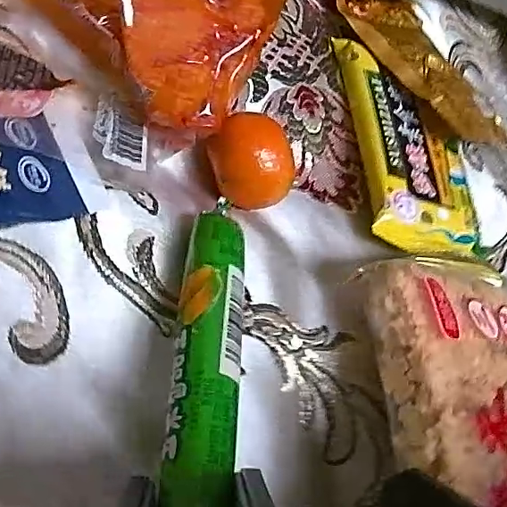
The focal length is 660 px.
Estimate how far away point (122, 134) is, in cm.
20.8
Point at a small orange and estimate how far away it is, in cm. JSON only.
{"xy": [252, 160], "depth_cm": 21.3}
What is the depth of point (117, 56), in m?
0.19
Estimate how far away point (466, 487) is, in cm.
17.0
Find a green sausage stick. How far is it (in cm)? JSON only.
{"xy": [203, 390], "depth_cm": 16.5}
